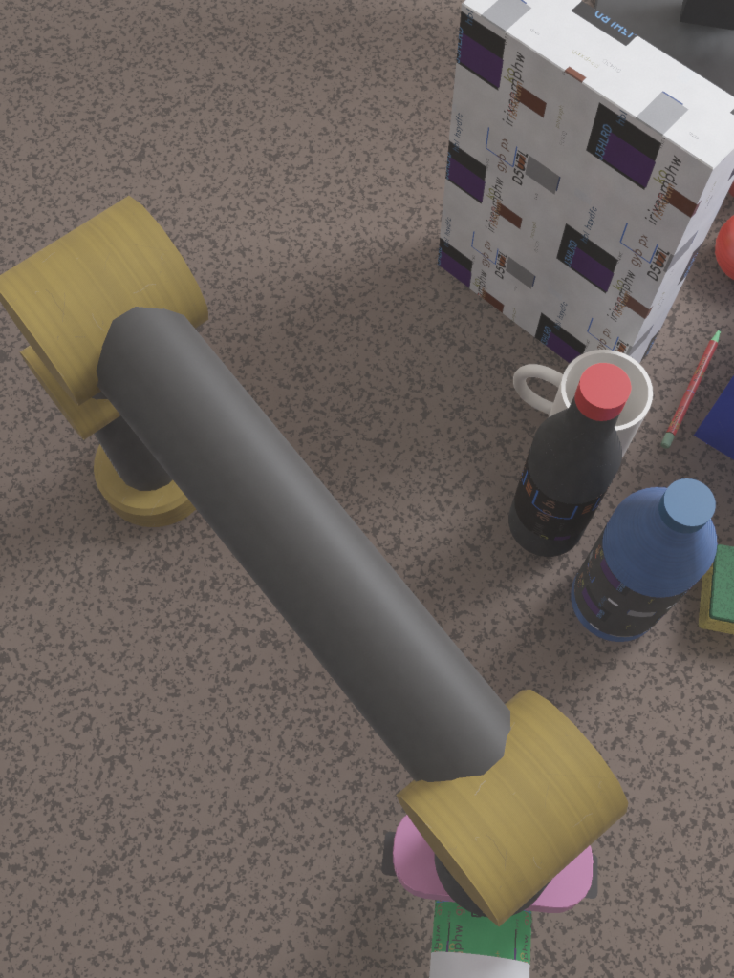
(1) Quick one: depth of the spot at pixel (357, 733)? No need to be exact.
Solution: 76 cm
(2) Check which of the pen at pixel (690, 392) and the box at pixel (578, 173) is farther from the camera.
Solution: The pen
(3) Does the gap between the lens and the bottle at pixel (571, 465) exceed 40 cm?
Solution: Yep
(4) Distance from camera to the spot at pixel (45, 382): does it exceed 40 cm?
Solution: Yep
